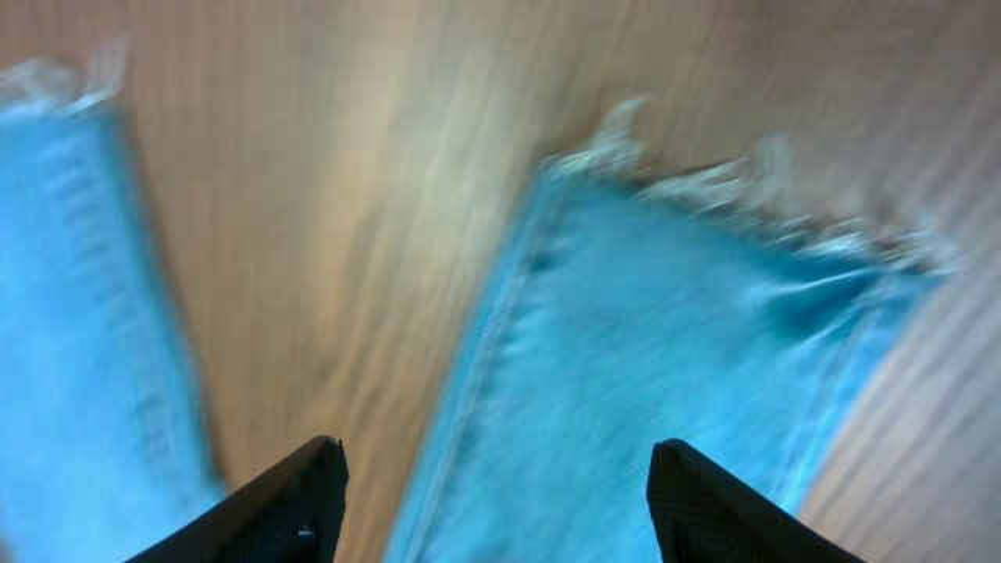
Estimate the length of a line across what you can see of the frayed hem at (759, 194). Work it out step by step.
Real size ≈ 3.0 cm
Endpoints: (747, 232), (779, 137)
Size in the image = √((779 − 747)² + (232 − 137)²) = 100 px
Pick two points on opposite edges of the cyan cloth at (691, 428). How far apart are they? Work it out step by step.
Real size ≈ 14.6 cm
Endpoints: (458, 357), (819, 467)
Size in the image = √((819 − 458)² + (467 − 357)²) = 377 px
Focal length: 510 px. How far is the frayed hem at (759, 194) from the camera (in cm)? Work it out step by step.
Depth = focal length × real size ÷ size in the image = 510 × 3.0 ÷ 100 = 15.3 cm
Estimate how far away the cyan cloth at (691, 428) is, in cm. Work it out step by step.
Depth = focal length × real size ÷ size in the image = 510 × 14.6 ÷ 377 = 19.8 cm
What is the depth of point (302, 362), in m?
0.219
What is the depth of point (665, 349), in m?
0.186
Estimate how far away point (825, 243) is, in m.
0.161
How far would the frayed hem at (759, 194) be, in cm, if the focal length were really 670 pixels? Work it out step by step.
Depth = focal length × real size ÷ size in the image = 670 × 3.0 ÷ 100 = 20.1 cm
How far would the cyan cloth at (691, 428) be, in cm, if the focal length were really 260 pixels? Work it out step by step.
Depth = focal length × real size ÷ size in the image = 260 × 14.6 ÷ 377 = 10.1 cm
